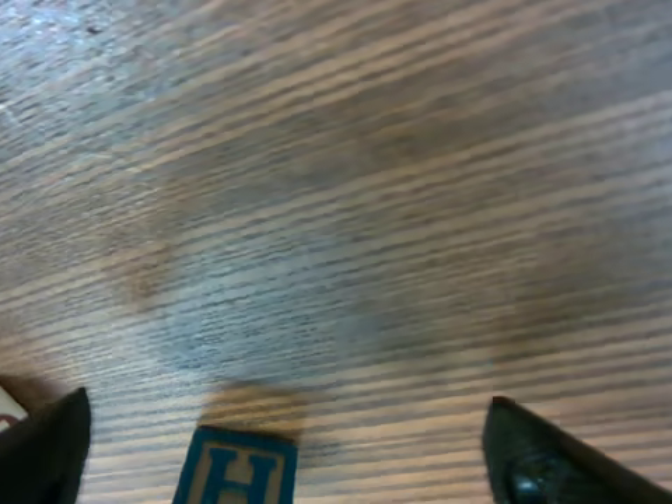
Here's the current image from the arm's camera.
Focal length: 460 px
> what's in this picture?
a wooden surface with streaky grain, a dark blue-teal block with an h on it at the bottom, a bit of something pale at the left edge, and dark gripper fingers in the lower corners.
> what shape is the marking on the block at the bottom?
it's shaped like a capital letter h.
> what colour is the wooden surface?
it's brown with darker greyish streaks.
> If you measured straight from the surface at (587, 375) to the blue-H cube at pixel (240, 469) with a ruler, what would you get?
Approximately 88 millimetres.
